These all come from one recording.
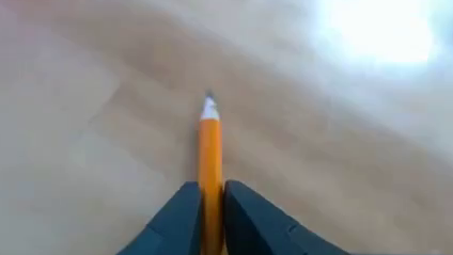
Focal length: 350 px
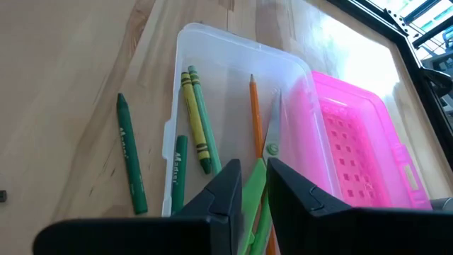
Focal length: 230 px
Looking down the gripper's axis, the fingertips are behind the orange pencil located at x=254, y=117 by 11.5 cm.
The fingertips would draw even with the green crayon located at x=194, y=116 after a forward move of 8.5 cm.
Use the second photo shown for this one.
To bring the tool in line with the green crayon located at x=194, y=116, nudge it left.
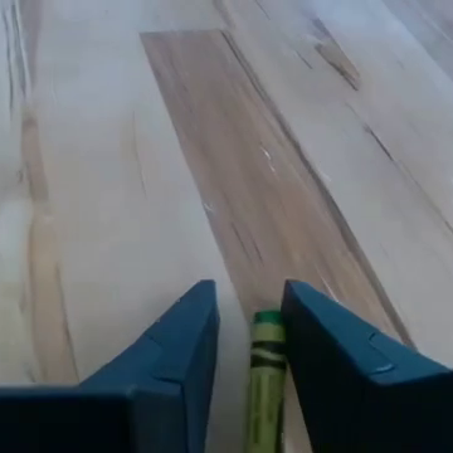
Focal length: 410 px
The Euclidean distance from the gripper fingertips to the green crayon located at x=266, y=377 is 2.7 cm.
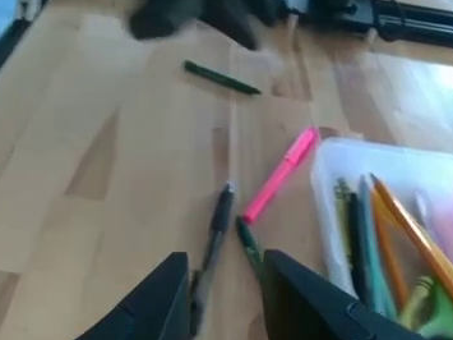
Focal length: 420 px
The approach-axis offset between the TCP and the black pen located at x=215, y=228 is 17.9 cm.
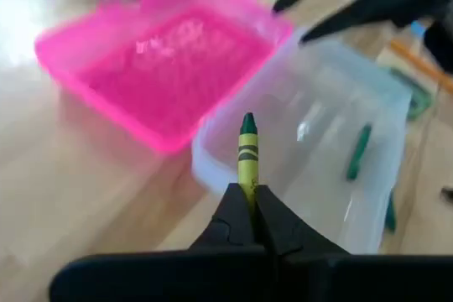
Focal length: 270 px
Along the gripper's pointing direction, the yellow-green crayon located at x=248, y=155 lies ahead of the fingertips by 0.9 cm.
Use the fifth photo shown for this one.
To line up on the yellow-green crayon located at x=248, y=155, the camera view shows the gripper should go up.
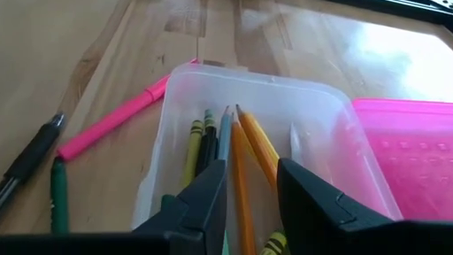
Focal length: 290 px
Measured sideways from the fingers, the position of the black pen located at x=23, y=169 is 12.1 cm left.
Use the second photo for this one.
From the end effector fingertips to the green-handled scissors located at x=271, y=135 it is 11.5 cm.
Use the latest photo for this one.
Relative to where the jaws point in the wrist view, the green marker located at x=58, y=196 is 3.6 cm down.
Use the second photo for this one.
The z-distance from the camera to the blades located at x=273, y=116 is 23.4 cm.
